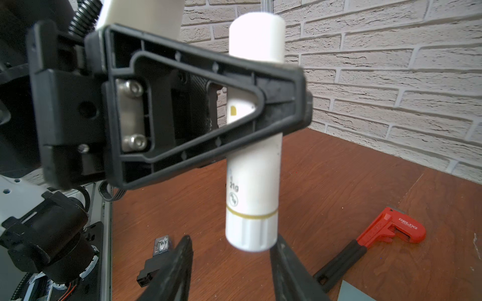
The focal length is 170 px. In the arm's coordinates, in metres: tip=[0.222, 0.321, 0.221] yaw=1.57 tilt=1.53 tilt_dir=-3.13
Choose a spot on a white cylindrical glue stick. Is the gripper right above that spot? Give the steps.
White cylindrical glue stick: at (256, 30)
Going straight down, the gripper lands at: (229, 243)
Gap right in the image ≈ 0.024 m
Gap up in the image ≈ 0.015 m
Image right, in the arm's axes = (cos(yaw), sin(yaw)) = (cos(1.57), sin(1.57)) = (0.001, 1.000)
Image up, in the arm's axes = (-sin(yaw), cos(yaw)) = (-1.000, 0.001)
Move = gap right × image right + gap up × image up = 0.024 × (0.001, 1.000) + 0.015 × (-1.000, 0.001) = (-0.015, 0.024) m
Target = tip + move = (0.222, 0.321) + (-0.015, 0.024) = (0.207, 0.345) m
Length of the move = √((-0.015)² + 0.024²) = 0.028 m
Lined up (within 0.02 m)? 0.028 ≥ 0.02, so no
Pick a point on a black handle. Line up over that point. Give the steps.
Black handle: at (332, 272)
Going straight down, the gripper lands at: (229, 243)
Gap right in the image ≈ 0.126 m
Gap up in the image ≈ 0.076 m, ignoring height (the point only appears below the landing spot because of the viewpoint)
Image right, in the arm's axes = (cos(yaw), sin(yaw)) = (cos(1.57), sin(1.57)) = (0.001, 1.000)
Image up, in the arm's axes = (-sin(yaw), cos(yaw)) = (-1.000, 0.001)
Move = gap right × image right + gap up × image up = 0.126 × (0.001, 1.000) + 0.076 × (-1.000, 0.001) = (-0.076, 0.126) m
Target = tip + move = (0.222, 0.321) + (-0.076, 0.126) = (0.146, 0.447) m
Length of the move = √((-0.076)² + 0.126²) = 0.147 m
Lined up before the move (within 0.02 m)? 0.147 ≥ 0.02, so no
